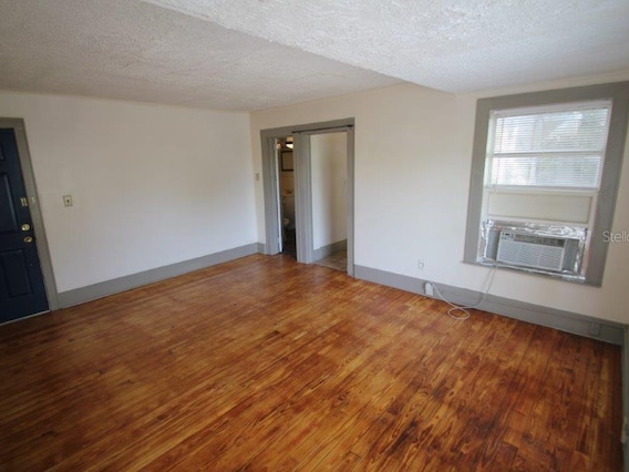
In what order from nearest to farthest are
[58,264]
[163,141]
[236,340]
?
[236,340] → [58,264] → [163,141]

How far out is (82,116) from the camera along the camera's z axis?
386cm

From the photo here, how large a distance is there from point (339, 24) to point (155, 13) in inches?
41.0

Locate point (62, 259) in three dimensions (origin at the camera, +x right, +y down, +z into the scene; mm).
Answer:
(-2988, 282, 3883)

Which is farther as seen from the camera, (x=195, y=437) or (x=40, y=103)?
(x=40, y=103)

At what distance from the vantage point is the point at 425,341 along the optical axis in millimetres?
3007

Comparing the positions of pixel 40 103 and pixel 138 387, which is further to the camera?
pixel 40 103

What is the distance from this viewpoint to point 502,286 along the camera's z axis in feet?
11.3

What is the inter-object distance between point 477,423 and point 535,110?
2.70m

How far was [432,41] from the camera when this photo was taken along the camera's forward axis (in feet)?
6.04

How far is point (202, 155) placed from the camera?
200 inches

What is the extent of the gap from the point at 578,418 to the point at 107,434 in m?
2.99

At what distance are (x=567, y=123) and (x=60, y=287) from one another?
5.59 m

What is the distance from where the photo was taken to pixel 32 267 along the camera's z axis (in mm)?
3706

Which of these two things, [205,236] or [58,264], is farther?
[205,236]

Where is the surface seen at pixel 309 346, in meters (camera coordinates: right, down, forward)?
(-0.05, 1.00, 2.98)

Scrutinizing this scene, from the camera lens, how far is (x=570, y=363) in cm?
263

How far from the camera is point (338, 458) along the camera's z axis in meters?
1.86

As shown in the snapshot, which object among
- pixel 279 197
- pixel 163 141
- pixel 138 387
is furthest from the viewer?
pixel 279 197

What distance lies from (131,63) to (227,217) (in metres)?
3.14

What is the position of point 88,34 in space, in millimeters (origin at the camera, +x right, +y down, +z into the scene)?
(-1416, -1257, 2048)

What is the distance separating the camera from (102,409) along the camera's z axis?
2290 mm

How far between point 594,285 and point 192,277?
4750 mm
